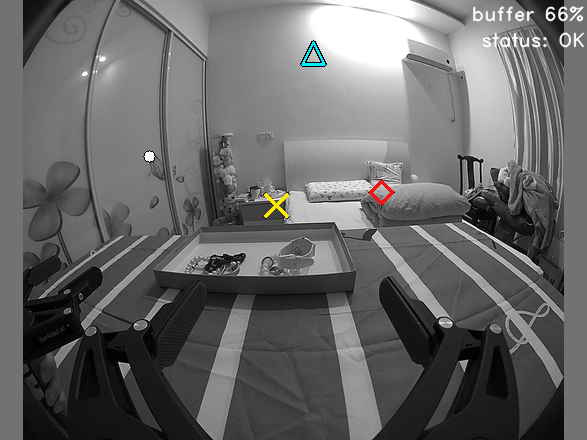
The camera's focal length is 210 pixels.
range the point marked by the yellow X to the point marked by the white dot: 125 centimetres
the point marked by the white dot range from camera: 118 centimetres
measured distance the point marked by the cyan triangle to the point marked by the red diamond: 186 centimetres
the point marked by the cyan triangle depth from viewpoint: 185 centimetres
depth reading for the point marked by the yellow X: 203 centimetres
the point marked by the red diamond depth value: 129 centimetres
